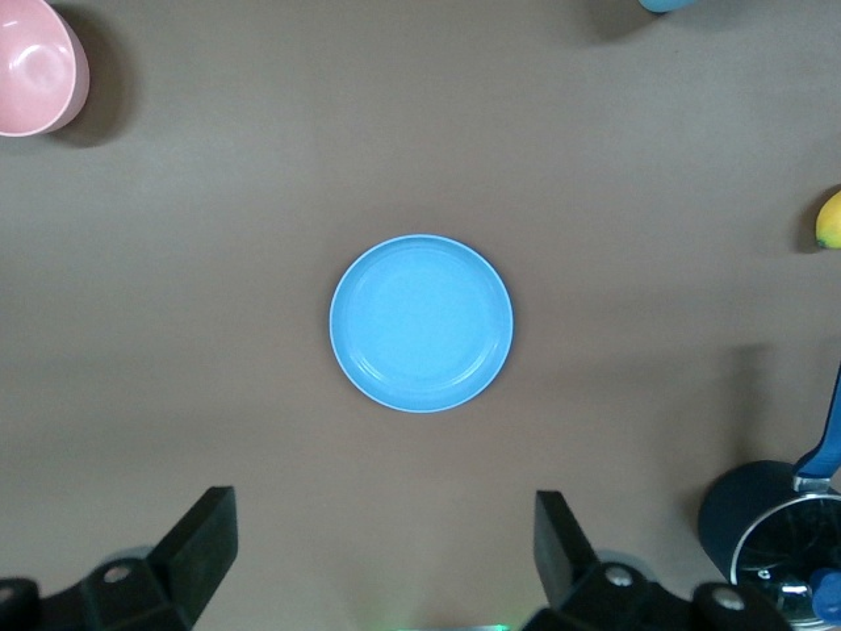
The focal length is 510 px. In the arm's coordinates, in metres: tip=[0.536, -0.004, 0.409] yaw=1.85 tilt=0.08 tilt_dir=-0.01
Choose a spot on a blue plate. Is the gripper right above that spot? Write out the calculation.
Blue plate: at (422, 316)
Going straight down, the gripper lands at: (418, 300)
Gap right in the picture ~ 0.003 m
Gap up in the picture ~ -0.018 m
Picture right, in the arm's axes = (cos(yaw), sin(yaw)) = (cos(1.85), sin(1.85)) = (-0.276, 0.961)
Picture up, in the arm's axes = (-sin(yaw), cos(yaw)) = (-0.961, -0.276)
Move = gap right * picture right + gap up * picture up = 0.003 * (-0.276, 0.961) + (-0.018) * (-0.961, -0.276) = (0.016, 0.008) m
Target = tip + move = (0.536, -0.004) + (0.016, 0.008) = (0.552, 0.004) m
Distance to move = sqrt(0.016**2 + 0.008**2) = 0.018 m
Lined up (within 0.02 m)? 0.018 < 0.02, so yes
